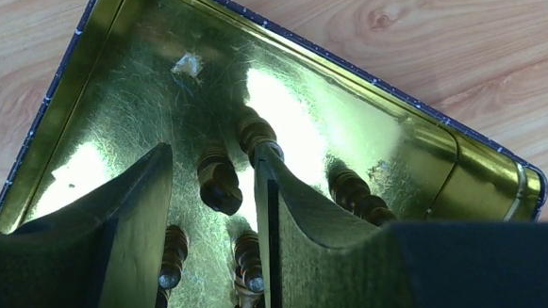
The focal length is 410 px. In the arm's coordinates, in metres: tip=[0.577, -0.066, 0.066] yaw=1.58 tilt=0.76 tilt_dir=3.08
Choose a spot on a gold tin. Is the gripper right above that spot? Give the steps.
Gold tin: pixel (177, 58)
Where the gripper would land: (209, 135)
Gap right in the picture ≈ -0.014 m
Gap up in the picture ≈ 0.034 m
Picture right, in the arm's axes = (cos(yaw), sin(yaw)) = (cos(1.58), sin(1.58)) = (-0.009, 1.000)
Picture up, in the arm's axes = (-sin(yaw), cos(yaw)) = (-1.000, -0.009)
Move = gap right × picture right + gap up × picture up = -0.014 × (-0.009, 1.000) + 0.034 × (-1.000, -0.009) = (-0.034, -0.014) m
Goal = tip + move = (0.577, -0.066) + (-0.034, -0.014) = (0.543, -0.080) m
Distance to move = √((-0.034)² + (-0.014)²) = 0.037 m
Lined up (within 0.02 m)? 0.037 ≥ 0.02, so no
